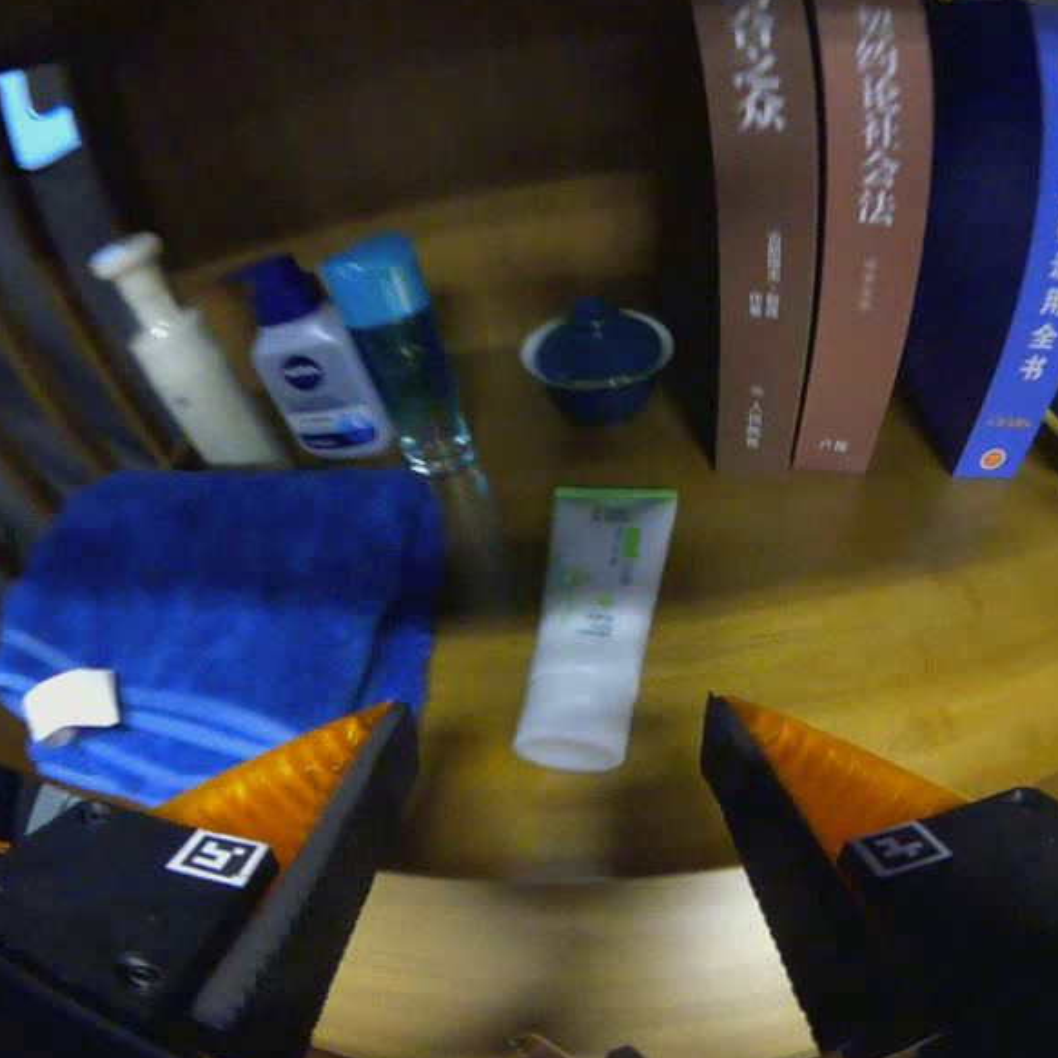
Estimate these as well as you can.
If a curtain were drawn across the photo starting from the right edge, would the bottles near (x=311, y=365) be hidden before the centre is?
no
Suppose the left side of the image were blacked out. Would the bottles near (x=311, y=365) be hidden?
yes
